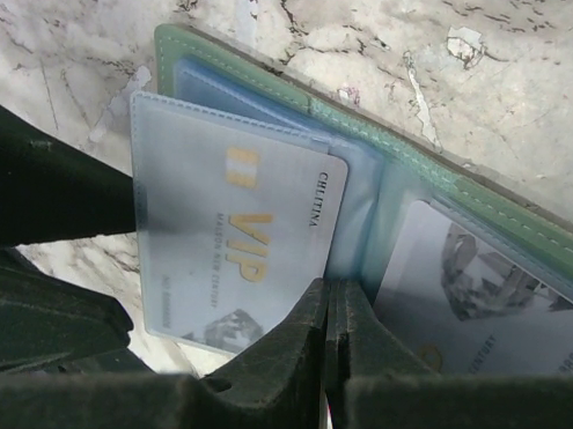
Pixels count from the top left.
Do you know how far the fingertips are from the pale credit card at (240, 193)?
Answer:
39 mm
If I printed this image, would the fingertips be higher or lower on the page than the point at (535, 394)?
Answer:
higher
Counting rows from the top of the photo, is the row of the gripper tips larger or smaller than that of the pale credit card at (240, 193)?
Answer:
larger
